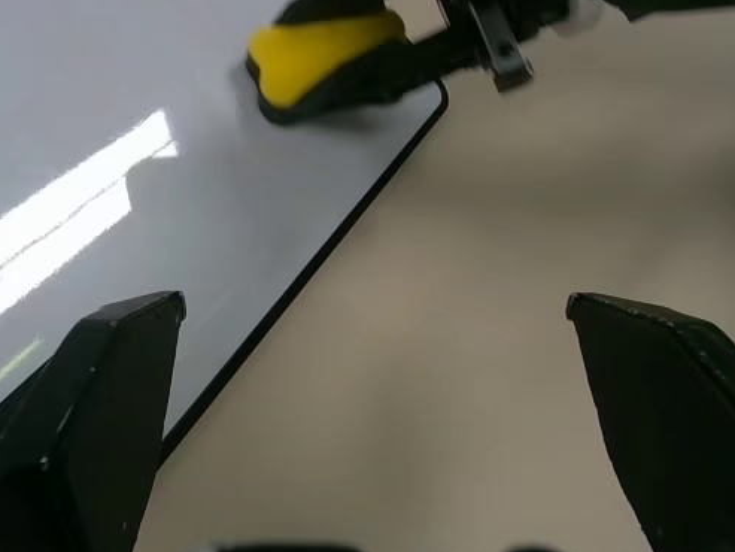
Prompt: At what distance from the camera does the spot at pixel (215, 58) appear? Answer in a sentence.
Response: It's roughly 8.7 in from the lens.

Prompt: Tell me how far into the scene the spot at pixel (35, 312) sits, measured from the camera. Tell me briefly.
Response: Close to 6.2 in.

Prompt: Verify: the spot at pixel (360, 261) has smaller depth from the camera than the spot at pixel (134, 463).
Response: no

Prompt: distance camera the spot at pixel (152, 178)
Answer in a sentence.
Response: It's roughly 7.5 in from the lens.

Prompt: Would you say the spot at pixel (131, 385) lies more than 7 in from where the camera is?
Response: no

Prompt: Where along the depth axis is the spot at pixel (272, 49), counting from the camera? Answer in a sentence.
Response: The spot at pixel (272, 49) sits about 8.6 in away.

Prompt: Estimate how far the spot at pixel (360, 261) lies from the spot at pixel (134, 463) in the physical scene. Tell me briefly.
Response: Roughly 6.4 in in a straight line.

